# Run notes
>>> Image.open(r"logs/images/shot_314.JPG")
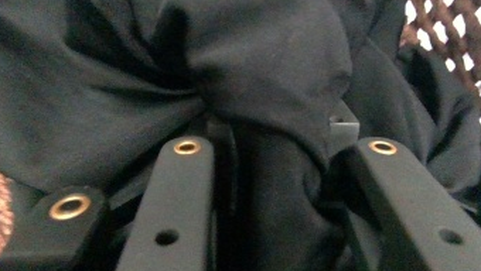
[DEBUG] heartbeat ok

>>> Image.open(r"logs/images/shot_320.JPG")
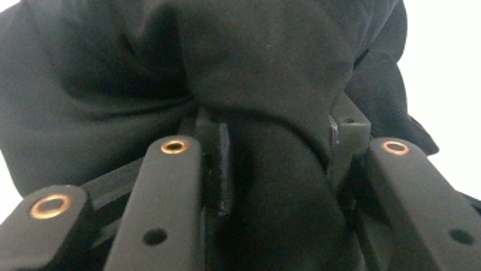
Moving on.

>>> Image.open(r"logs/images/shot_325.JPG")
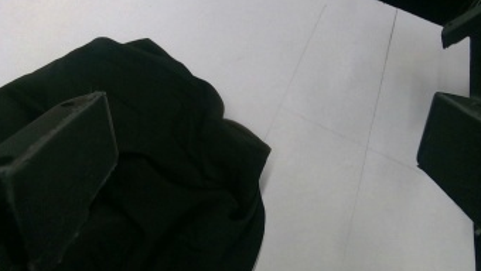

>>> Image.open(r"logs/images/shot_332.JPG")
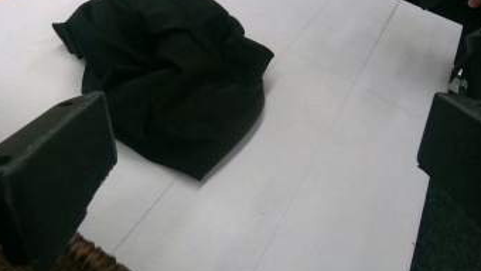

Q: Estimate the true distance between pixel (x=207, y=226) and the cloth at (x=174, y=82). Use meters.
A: 0.121 m
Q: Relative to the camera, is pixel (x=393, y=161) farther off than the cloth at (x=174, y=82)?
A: yes
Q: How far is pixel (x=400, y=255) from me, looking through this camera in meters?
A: 0.254 m
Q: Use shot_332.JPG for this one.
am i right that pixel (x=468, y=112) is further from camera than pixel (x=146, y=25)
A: no
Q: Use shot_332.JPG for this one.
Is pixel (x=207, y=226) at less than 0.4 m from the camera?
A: yes
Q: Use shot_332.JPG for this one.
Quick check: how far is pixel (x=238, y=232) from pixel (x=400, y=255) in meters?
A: 0.139 m
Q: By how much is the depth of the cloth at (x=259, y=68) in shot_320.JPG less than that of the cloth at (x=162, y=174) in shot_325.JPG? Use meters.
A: 0.098 m
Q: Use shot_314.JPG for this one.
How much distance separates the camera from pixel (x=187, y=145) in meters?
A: 0.078 m
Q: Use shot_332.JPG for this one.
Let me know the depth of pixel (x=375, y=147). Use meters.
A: 0.317 m
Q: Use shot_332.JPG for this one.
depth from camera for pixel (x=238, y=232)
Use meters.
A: 0.243 m
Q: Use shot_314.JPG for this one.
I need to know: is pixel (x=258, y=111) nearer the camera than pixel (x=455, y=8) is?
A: yes
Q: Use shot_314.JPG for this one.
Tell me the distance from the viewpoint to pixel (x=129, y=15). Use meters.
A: 0.090 m
